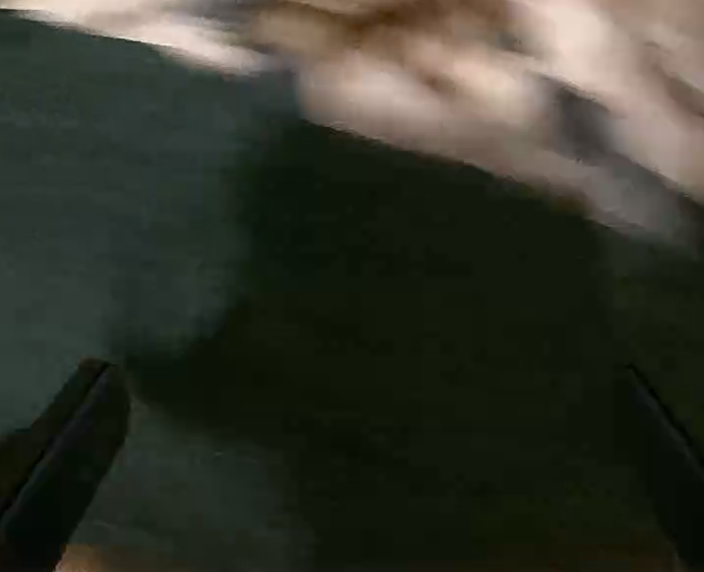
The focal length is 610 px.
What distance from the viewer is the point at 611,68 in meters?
0.20

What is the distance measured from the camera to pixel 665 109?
20.7cm

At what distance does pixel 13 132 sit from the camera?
187mm

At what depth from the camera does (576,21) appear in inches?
8.07

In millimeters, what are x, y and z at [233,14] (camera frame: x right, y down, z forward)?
(-43, -95, 195)

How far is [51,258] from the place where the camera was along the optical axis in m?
0.18

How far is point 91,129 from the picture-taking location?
18.9 cm

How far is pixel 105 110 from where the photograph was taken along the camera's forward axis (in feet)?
0.62

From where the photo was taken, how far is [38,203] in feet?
0.61

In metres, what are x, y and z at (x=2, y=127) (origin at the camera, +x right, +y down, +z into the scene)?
(-0.128, -0.053, 0.187)

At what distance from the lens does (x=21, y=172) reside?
0.19 m
